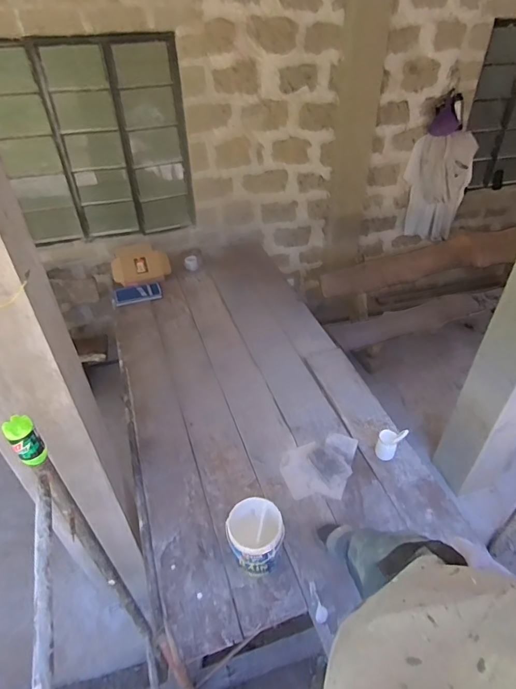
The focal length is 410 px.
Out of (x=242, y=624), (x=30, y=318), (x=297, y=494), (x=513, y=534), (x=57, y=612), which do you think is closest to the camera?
(x=30, y=318)

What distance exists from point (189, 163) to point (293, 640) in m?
2.701

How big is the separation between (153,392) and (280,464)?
28.24 inches

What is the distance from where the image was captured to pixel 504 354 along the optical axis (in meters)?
1.757

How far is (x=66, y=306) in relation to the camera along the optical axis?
266.5cm

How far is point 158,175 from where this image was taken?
8.864 ft

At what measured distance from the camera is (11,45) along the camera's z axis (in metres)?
2.107

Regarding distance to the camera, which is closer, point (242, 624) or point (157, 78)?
point (242, 624)

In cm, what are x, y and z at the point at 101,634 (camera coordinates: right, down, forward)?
(-67.6, 125.1, 178.7)

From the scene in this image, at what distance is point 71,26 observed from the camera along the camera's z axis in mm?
2134

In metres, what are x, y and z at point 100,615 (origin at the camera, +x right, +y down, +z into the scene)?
(-0.684, 1.178, 1.802)

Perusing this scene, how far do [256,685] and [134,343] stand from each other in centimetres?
166.3

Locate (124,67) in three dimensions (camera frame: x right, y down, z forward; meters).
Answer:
(-0.739, -1.528, 2.286)

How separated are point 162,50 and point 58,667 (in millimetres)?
2979

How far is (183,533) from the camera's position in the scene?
1430mm

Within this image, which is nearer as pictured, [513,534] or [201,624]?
[201,624]

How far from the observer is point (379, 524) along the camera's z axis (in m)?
1.438

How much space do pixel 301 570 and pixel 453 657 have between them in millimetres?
1137

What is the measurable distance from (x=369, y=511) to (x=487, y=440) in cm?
91.4

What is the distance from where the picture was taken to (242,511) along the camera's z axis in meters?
1.320

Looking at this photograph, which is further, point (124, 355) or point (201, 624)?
point (124, 355)

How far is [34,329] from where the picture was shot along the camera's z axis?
1015mm

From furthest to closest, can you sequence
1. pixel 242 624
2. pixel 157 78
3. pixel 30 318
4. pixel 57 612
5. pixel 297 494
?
pixel 157 78
pixel 57 612
pixel 297 494
pixel 242 624
pixel 30 318
